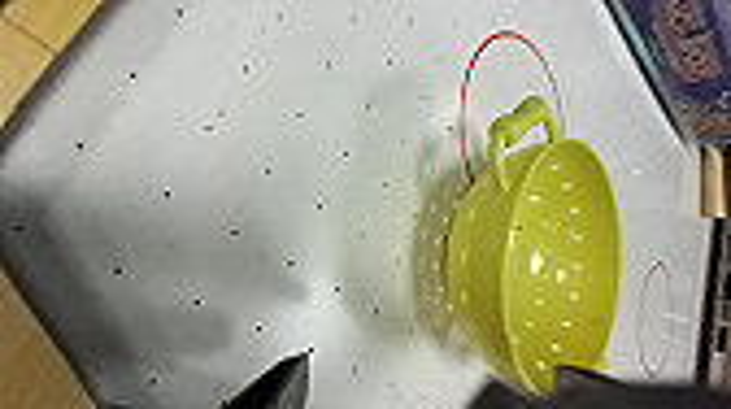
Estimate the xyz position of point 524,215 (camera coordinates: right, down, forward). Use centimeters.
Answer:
(9.5, 0.6, 23.5)

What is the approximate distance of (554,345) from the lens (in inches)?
8.51

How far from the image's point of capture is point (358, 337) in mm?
175

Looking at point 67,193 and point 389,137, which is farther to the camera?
point 389,137

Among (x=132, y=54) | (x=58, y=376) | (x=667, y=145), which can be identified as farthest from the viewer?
(x=667, y=145)

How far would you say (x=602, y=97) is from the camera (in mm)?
348

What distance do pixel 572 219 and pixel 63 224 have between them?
23.5 cm

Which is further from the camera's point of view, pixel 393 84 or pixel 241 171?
pixel 393 84

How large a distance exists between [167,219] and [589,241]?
21.8 cm

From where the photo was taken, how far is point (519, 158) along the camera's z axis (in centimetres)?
16.7

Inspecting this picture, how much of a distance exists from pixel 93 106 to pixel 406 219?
0.13 metres

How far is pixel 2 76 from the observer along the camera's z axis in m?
0.09

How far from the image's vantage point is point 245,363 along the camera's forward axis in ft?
0.47

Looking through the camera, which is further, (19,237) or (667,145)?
(667,145)

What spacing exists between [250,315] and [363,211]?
0.07 metres

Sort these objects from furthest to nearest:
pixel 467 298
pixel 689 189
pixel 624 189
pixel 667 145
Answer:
pixel 689 189 > pixel 667 145 > pixel 624 189 > pixel 467 298

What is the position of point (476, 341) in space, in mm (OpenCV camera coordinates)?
(48, 59, 170)

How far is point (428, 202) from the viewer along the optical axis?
0.20m

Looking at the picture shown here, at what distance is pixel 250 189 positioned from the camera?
0.471ft

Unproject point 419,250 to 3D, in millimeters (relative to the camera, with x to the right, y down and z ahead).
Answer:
(28, 23, 200)

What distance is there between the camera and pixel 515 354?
0.502 feet

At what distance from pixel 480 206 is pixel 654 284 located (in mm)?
409

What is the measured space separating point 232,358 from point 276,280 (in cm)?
3.1
